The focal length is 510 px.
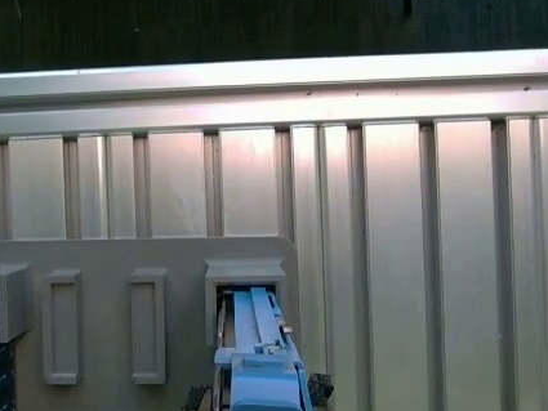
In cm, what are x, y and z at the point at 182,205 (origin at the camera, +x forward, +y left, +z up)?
(28.1, 5.1, 0.0)

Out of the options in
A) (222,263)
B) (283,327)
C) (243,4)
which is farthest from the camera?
(243,4)

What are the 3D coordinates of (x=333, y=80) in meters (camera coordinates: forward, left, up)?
(0.284, -0.032, 0.069)

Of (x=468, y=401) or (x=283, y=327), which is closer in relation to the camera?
(x=283, y=327)

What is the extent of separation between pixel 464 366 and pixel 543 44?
108.5cm

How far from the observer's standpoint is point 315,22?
43.43 inches

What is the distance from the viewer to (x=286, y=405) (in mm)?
117

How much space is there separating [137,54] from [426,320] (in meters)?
0.954

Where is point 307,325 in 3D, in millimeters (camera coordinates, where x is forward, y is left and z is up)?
(287, -18, -66)

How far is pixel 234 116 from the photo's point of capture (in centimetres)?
28.2

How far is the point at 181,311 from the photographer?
27.3 cm

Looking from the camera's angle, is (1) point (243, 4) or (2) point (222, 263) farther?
(1) point (243, 4)

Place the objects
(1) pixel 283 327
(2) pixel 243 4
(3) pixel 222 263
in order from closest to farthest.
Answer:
(1) pixel 283 327
(3) pixel 222 263
(2) pixel 243 4

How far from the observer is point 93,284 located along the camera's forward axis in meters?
0.269

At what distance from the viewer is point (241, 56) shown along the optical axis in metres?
1.092

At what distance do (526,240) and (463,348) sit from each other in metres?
0.069

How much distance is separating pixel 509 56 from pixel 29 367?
12.46 inches

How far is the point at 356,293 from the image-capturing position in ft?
0.951

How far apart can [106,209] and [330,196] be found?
0.125 metres

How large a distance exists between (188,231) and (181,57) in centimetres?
88.2

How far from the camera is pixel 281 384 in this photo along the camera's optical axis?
12.5cm

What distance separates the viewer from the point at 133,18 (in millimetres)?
1074
